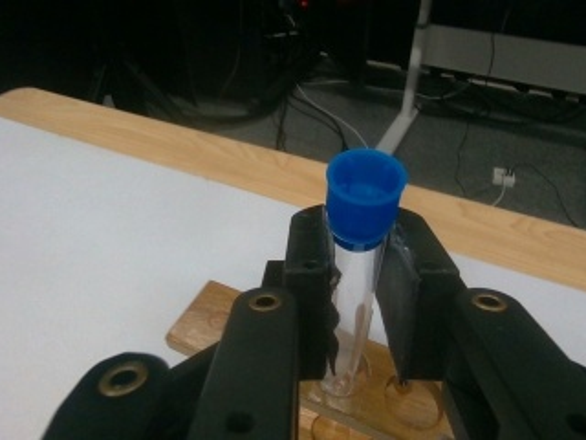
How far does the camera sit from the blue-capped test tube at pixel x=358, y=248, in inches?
3
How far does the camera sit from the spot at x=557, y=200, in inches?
51
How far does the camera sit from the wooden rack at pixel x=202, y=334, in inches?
7
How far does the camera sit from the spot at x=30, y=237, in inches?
14
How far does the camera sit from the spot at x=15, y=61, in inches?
49
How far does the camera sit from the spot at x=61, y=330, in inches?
11
